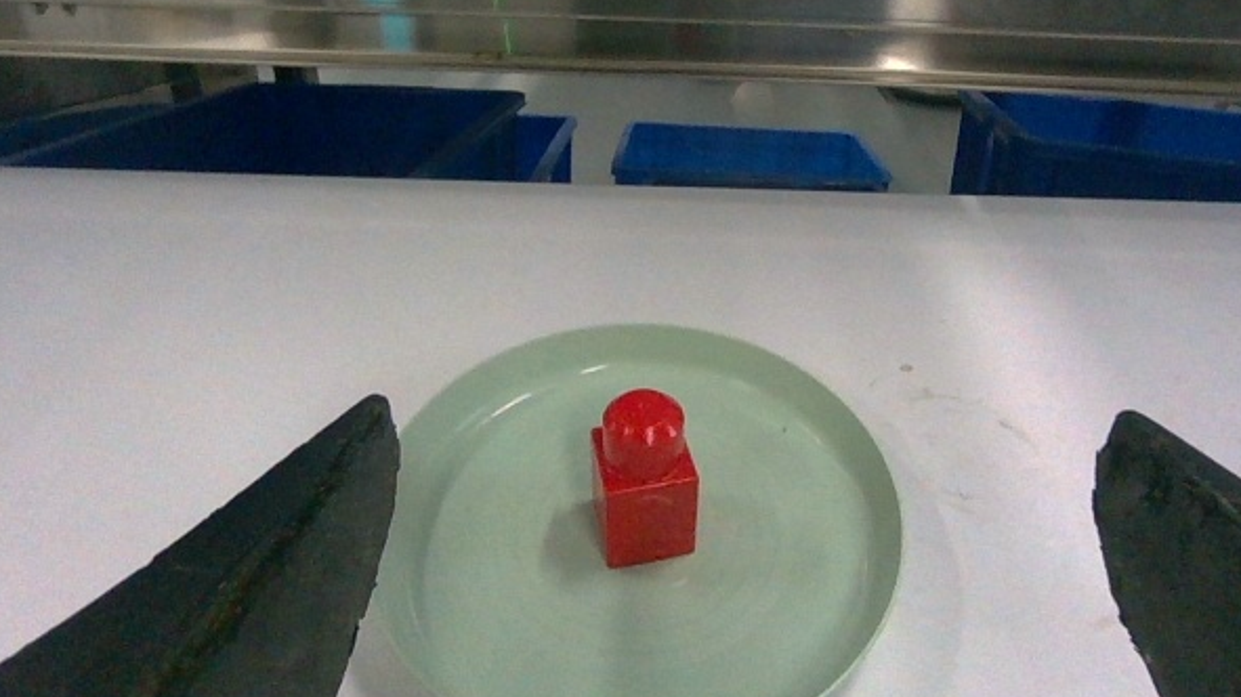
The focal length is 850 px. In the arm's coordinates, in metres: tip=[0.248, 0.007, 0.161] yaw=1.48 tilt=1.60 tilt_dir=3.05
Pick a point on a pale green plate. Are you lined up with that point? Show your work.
Pale green plate: at (826, 555)
Spot straight below the gripper: below the picture
Error right in the picture ≈ 0.048 m
Error up in the picture ≈ 0.131 m
Picture right, in the arm's axes = (cos(yaw), sin(yaw)) = (cos(1.48), sin(1.48)) = (0.091, 0.996)
Picture up, in the arm's axes = (-sin(yaw), cos(yaw)) = (-0.996, 0.091)
Move = error right · picture right + error up · picture up = 0.048 · (0.091, 0.996) + 0.131 · (-0.996, 0.091) = (-0.126, 0.060) m
Goal = tip + move = (0.248, 0.007) + (-0.126, 0.060) = (0.122, 0.067) m
Distance to move = √((-0.126)² + 0.060²) = 0.140 m
Lined up (within 0.02 m)? 0.140 ≥ 0.02, so no
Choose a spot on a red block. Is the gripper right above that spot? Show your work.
Red block: at (645, 479)
Spot straight below the gripper: below the picture
Error right in the picture ≈ -0.015 m
Error up in the picture ≈ 0.125 m
Picture right, in the arm's axes = (cos(yaw), sin(yaw)) = (cos(1.48), sin(1.48)) = (0.091, 0.996)
Picture up, in the arm's axes = (-sin(yaw), cos(yaw)) = (-0.996, 0.091)
Move = error right · picture right + error up · picture up = -0.015 · (0.091, 0.996) + 0.125 · (-0.996, 0.091) = (-0.126, -0.004) m
Goal = tip + move = (0.248, 0.007) + (-0.126, -0.004) = (0.122, 0.003) m
Distance to move = √((-0.126)² + (-0.004)²) = 0.126 m
Lined up (within 0.02 m)? 0.126 ≥ 0.02, so no
